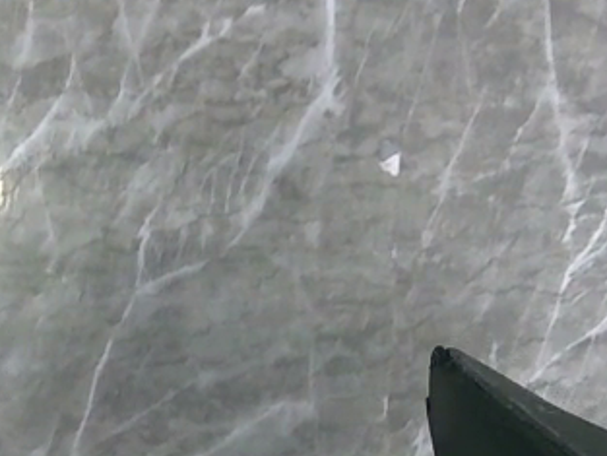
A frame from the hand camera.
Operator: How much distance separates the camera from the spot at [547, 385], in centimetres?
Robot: The depth is 36 centimetres.
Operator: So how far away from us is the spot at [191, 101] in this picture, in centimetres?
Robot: About 30 centimetres.
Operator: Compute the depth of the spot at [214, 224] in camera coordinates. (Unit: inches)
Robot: It's about 12 inches away.
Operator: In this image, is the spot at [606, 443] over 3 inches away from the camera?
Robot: Yep.
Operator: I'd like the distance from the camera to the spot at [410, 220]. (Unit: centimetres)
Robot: Around 34 centimetres.
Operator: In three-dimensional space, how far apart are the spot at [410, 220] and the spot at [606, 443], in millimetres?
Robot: I'd say 242 millimetres.
